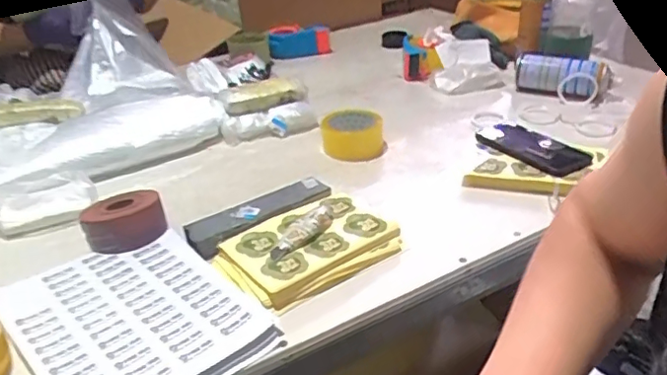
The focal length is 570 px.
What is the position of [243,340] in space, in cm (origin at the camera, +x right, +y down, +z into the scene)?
(-9.1, 15.4, 57.0)

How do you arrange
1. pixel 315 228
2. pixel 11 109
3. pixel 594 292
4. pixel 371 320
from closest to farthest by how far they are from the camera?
pixel 594 292 < pixel 371 320 < pixel 315 228 < pixel 11 109

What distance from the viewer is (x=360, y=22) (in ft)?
4.91

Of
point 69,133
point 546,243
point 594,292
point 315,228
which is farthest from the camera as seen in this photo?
point 69,133

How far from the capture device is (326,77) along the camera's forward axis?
3.839ft

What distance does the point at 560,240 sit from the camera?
457mm

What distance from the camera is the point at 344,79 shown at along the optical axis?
120.3 centimetres

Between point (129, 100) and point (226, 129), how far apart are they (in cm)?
18.8

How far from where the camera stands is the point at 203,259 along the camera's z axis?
709 mm

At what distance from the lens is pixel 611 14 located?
1272 mm

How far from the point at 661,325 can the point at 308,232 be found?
44.0cm

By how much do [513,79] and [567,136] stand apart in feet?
0.75

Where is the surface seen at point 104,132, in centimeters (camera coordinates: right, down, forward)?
(-38.6, -9.2, 95.5)

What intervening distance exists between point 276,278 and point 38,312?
26.5 centimetres

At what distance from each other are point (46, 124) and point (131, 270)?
0.46 meters

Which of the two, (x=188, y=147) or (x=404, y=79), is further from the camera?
(x=404, y=79)

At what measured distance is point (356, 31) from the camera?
146.6 centimetres

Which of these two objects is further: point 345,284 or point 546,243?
point 345,284

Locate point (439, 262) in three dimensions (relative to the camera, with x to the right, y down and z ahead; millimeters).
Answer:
(127, 89, 679)

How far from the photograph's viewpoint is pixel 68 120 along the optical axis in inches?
40.32

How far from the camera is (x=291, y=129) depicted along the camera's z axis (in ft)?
3.28

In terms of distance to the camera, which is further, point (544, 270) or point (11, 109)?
point (11, 109)

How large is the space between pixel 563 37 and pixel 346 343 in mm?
831
